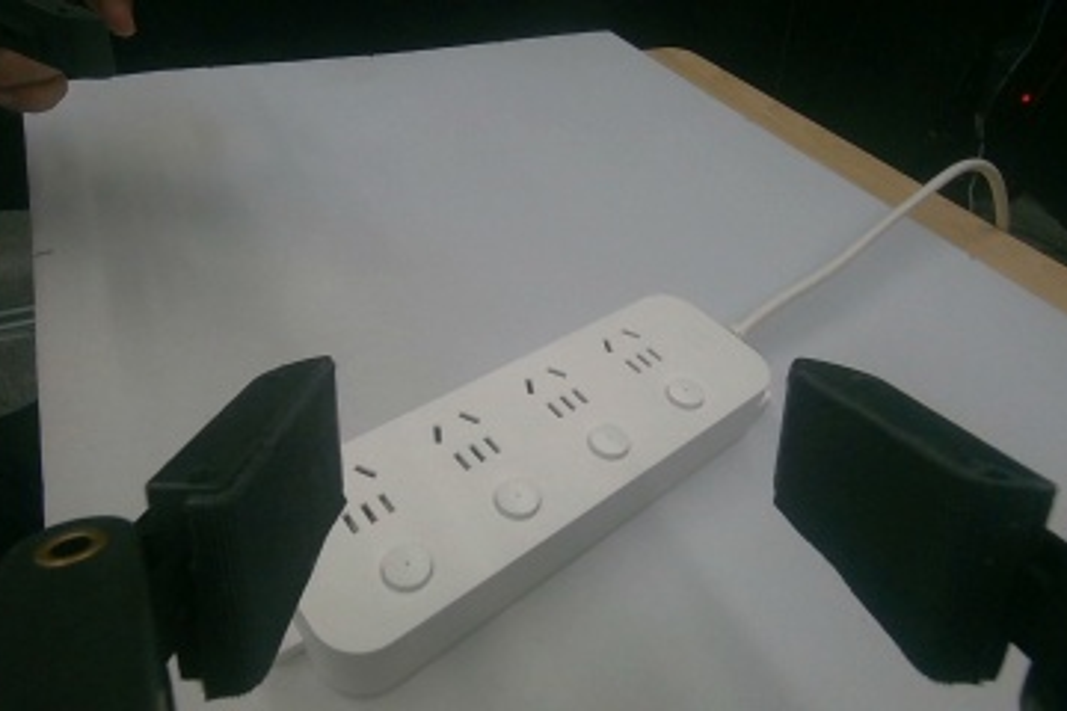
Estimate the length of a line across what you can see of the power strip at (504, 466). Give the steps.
Real size ≈ 7.1 cm
Endpoints: (452, 394), (570, 558)
Size in pixels = √((570 − 452)² + (558 − 394)²) = 202 px
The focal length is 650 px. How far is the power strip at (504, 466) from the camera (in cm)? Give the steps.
Distance from the camera = focal length × real size / size in pixels = 650 × 7.1 / 202 = 22.8 cm
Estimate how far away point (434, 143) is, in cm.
44.3
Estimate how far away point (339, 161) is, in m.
0.41
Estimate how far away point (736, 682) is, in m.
0.21
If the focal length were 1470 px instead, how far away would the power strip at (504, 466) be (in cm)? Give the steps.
Distance from the camera = focal length × real size / size in pixels = 1470 × 7.1 / 202 = 51.7 cm
